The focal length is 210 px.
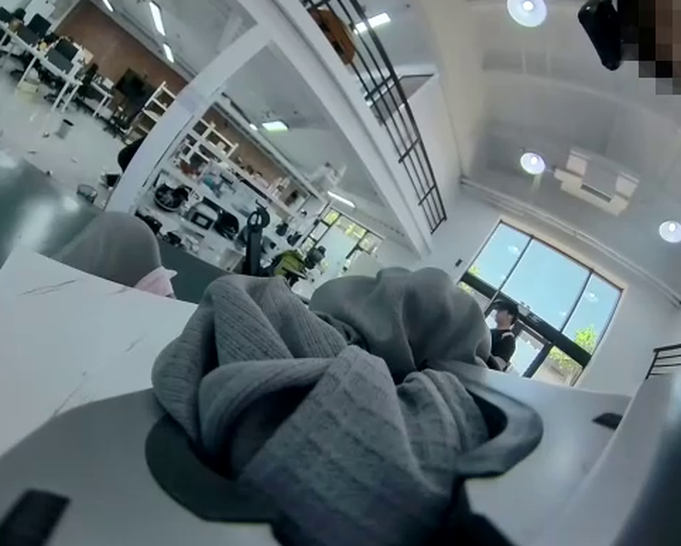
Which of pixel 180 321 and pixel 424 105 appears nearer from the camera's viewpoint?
pixel 180 321

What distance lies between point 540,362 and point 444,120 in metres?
5.69

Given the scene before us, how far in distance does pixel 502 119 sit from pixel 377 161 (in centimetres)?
368.6

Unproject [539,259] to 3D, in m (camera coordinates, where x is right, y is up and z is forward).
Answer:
(4.836, 0.248, 4.035)

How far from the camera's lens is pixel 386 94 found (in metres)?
2.83

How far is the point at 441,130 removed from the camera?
378.9cm

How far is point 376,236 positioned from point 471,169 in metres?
3.39

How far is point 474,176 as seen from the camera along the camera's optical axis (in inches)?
194.93

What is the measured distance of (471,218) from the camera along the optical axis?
5027 mm

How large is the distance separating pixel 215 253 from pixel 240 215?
720 millimetres

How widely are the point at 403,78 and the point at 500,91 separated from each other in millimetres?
2197

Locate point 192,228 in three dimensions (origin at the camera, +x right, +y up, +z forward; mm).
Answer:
(-1724, 494, 2194)

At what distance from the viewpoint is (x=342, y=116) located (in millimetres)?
2332

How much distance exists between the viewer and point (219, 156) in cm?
199.2

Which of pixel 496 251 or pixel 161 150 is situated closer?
pixel 161 150

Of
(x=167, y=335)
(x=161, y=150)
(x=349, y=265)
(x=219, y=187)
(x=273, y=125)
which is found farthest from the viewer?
(x=349, y=265)

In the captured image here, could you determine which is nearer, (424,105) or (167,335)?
(167,335)

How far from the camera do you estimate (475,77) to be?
2.99 meters

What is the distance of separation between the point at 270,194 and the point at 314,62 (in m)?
1.66

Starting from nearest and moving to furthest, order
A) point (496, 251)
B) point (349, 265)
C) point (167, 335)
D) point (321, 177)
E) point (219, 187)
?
1. point (167, 335)
2. point (219, 187)
3. point (321, 177)
4. point (496, 251)
5. point (349, 265)

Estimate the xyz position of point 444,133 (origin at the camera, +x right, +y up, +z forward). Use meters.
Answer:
(2.306, 3.095, 3.887)

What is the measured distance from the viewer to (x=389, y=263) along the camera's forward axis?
582.0cm

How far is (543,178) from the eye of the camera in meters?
3.50
